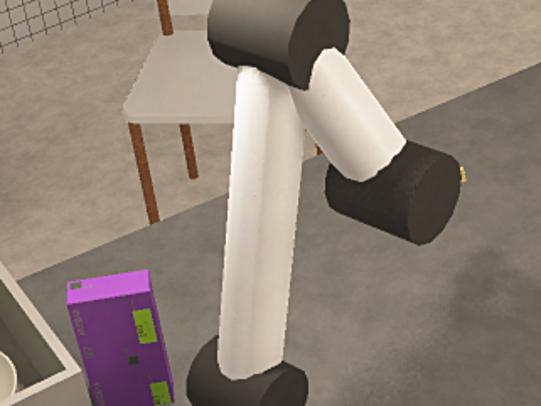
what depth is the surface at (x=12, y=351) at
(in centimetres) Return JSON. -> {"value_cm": 141}
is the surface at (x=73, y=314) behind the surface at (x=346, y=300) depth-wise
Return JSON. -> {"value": false}
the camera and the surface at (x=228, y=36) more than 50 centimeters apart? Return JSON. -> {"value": true}
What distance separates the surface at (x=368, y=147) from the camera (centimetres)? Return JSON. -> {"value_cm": 102}
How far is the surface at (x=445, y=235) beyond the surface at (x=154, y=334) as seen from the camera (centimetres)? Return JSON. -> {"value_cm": 26}
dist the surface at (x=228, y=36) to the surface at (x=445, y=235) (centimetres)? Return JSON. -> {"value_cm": 60}
